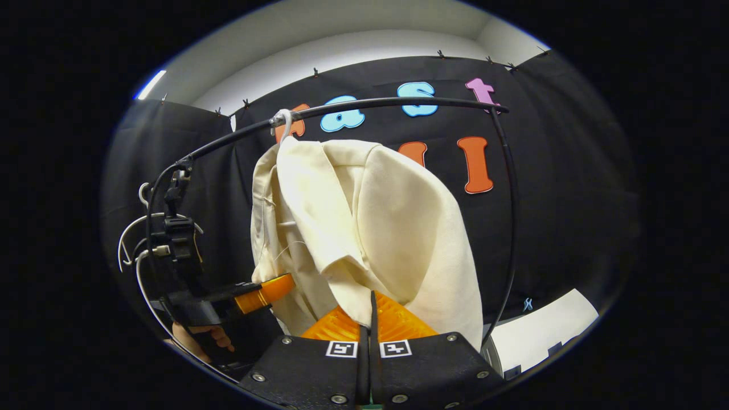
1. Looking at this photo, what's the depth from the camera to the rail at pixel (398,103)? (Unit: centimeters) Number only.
24.5
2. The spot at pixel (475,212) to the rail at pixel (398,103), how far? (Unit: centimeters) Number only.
77.8
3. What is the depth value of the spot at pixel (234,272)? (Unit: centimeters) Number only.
76.4
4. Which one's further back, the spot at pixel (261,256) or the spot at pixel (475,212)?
spot at pixel (475,212)
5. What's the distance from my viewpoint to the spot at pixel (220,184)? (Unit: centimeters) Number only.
82.8
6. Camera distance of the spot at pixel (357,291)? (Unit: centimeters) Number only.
12.9
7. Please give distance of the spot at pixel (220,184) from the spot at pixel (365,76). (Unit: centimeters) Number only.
112.0
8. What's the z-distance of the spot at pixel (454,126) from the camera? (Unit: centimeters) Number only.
74.2
